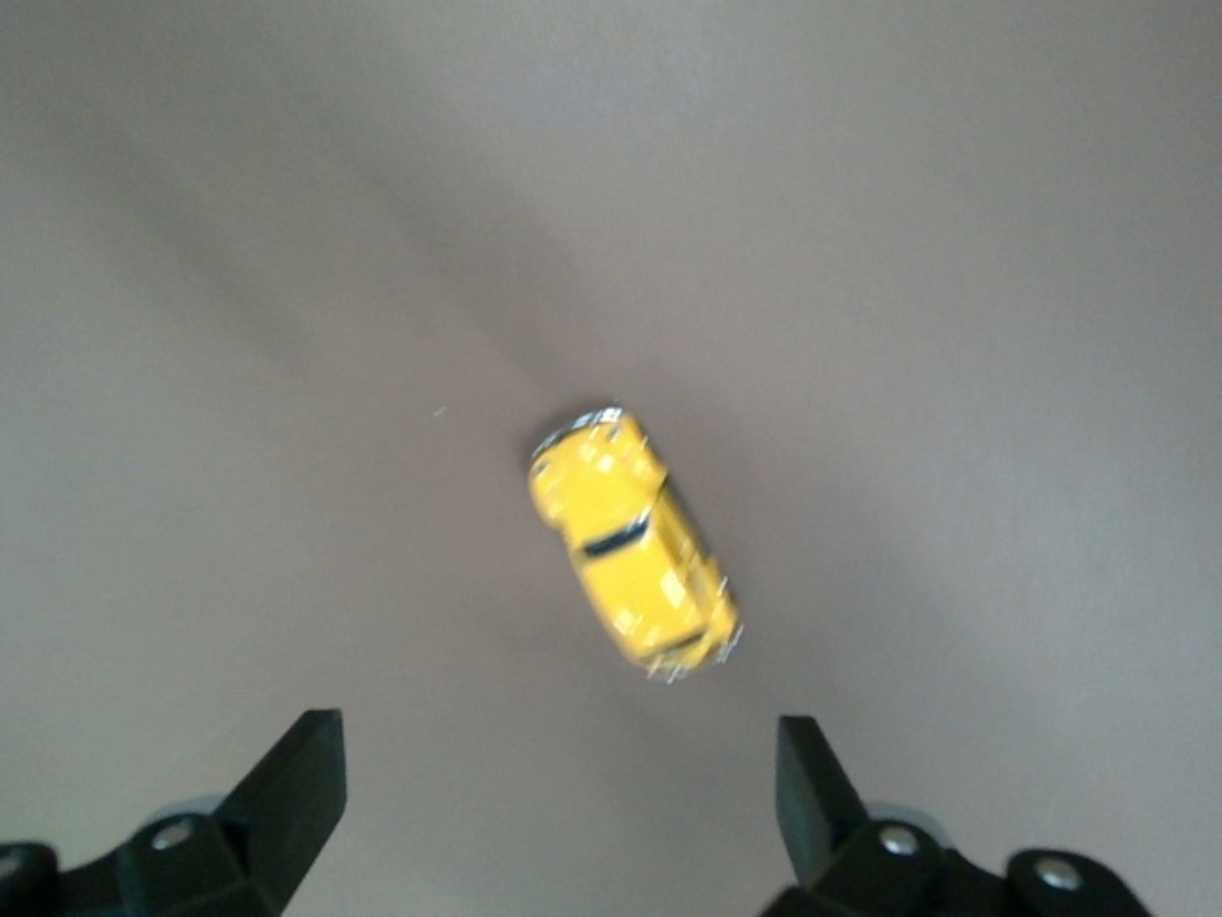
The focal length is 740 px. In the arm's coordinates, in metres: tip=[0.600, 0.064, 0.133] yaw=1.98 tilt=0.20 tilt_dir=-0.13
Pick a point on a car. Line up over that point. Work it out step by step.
Car: at (659, 593)
Where the gripper would land: (614, 538)
Error right in the picture ≈ 0.016 m
Error up in the picture ≈ -0.020 m
Picture right, in the arm's axes = (cos(yaw), sin(yaw)) = (cos(1.98), sin(1.98)) = (-0.398, 0.917)
Picture up, in the arm's axes = (-sin(yaw), cos(yaw)) = (-0.917, -0.398)
Move = error right · picture right + error up · picture up = 0.016 · (-0.398, 0.917) + (-0.020) · (-0.917, -0.398) = (0.012, 0.023) m
New position = tip + move = (0.600, 0.064) + (0.012, 0.023) = (0.612, 0.087) m
Distance to move = √(0.012² + 0.023²) = 0.026 m
Lined up before the move (within 0.02 m)? 0.026 ≥ 0.02, so no
